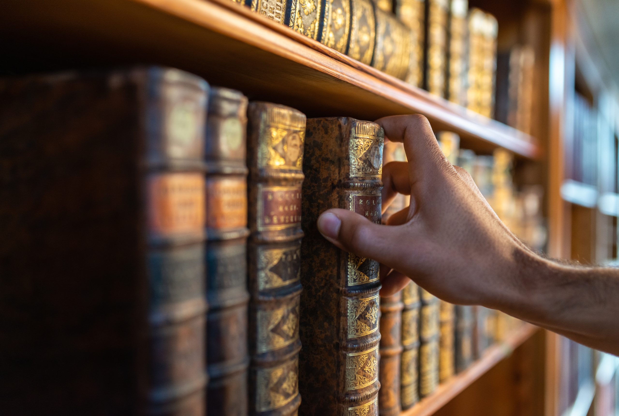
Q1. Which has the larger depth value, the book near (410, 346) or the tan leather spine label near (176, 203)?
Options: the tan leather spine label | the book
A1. the book

